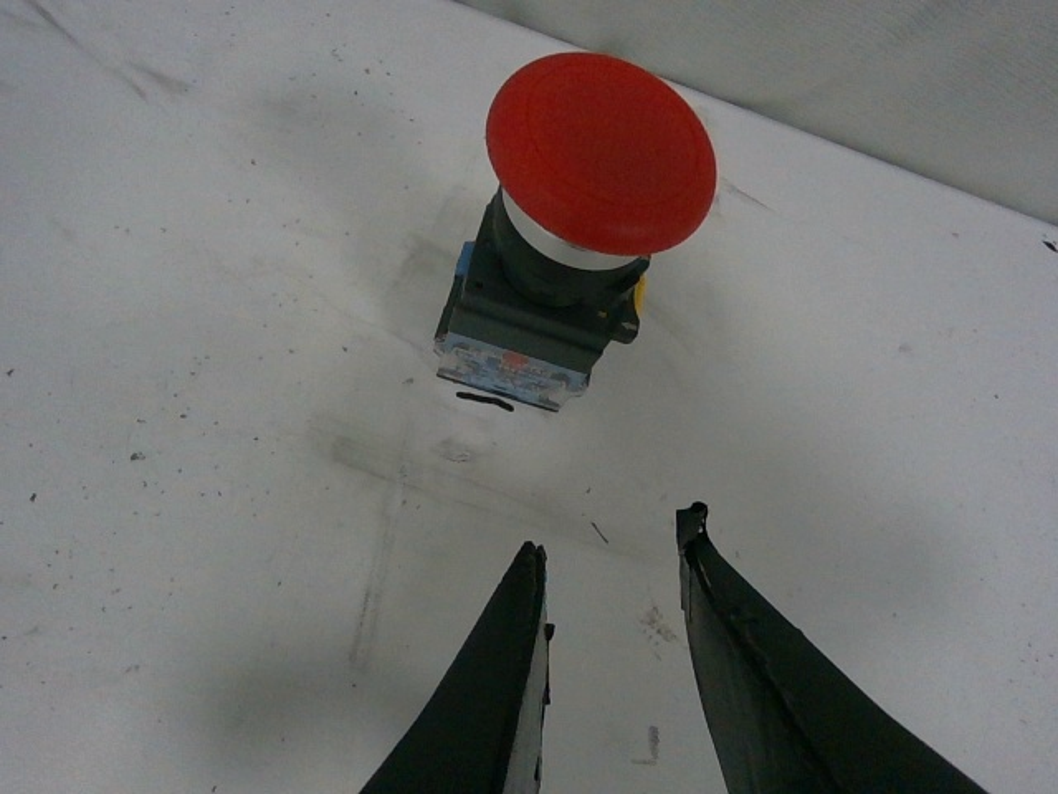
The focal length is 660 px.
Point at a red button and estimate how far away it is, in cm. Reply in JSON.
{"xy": [600, 149], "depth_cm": 10.2}
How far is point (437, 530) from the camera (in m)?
0.149
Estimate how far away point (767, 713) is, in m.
0.070
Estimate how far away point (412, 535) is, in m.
0.147
